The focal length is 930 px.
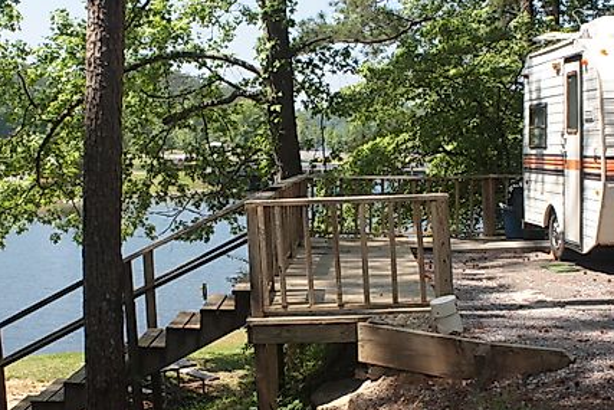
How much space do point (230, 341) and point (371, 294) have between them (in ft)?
36.9

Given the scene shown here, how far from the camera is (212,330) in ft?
26.7

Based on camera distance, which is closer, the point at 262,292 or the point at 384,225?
the point at 262,292

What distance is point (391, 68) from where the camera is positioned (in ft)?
56.5

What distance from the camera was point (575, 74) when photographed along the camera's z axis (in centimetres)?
1096

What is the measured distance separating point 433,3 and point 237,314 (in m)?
14.8

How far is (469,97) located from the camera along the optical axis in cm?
1731

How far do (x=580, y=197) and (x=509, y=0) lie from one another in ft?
30.7

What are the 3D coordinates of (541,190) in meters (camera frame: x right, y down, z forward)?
(3.15, -0.19, 12.66)

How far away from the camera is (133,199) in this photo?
1446 cm

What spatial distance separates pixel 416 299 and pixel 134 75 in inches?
285

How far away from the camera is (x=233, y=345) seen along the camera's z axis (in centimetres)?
1841

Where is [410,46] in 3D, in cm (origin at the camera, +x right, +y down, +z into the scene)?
(195, -298, 1776)

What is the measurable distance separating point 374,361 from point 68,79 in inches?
302

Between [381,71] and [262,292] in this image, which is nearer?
[262,292]

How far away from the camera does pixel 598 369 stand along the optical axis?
6.57 m

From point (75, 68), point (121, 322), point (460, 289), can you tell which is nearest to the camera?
point (121, 322)

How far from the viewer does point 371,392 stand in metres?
7.13

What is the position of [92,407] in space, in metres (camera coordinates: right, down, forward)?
(-1.61, 1.53, 6.93)

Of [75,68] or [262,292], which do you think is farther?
[75,68]

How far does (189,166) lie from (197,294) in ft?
41.4

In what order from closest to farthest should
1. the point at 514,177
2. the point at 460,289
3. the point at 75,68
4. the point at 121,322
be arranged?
the point at 121,322, the point at 460,289, the point at 75,68, the point at 514,177

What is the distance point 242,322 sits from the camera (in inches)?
317
